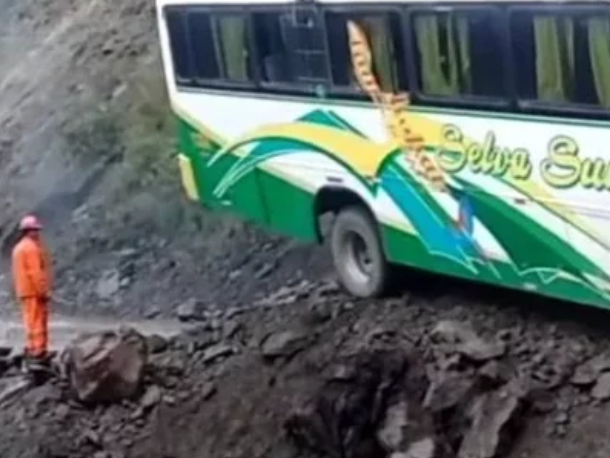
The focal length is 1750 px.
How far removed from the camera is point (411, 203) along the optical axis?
1540 centimetres

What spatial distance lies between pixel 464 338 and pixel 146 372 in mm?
3434

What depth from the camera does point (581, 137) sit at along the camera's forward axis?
13.2m

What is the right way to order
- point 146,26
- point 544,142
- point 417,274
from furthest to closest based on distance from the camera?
point 146,26, point 417,274, point 544,142

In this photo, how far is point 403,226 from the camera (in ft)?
51.2

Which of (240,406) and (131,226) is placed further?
(131,226)

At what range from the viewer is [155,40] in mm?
27971

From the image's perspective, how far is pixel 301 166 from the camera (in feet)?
55.8

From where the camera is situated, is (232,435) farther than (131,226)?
No

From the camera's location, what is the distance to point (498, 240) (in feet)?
46.9

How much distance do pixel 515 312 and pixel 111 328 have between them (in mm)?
6359

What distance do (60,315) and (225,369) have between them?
605 cm

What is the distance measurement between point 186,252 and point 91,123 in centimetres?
452

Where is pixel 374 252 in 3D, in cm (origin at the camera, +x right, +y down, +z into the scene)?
(64, 22, 1627)

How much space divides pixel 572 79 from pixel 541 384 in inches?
91.3

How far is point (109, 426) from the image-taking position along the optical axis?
1579 cm

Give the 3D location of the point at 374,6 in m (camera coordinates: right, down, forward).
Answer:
(0.61, -1.96, 15.40)

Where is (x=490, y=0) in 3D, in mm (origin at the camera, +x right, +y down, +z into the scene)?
(1496, -1837, 14074)

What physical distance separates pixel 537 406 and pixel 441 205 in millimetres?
2466

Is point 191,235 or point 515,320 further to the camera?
point 191,235

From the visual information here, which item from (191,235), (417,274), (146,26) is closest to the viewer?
(417,274)

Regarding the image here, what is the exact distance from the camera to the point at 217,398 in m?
15.6

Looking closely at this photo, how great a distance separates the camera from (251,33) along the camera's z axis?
57.0 feet
